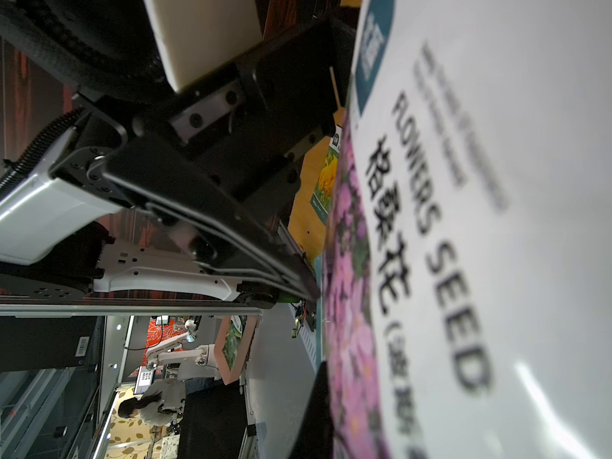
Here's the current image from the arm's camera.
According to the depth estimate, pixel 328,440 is 61mm from the camera.
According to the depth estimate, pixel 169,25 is 105mm from the camera.
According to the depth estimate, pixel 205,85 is 120mm from the camera.
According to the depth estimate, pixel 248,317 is 895mm from the camera.
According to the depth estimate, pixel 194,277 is 443mm from the camera.
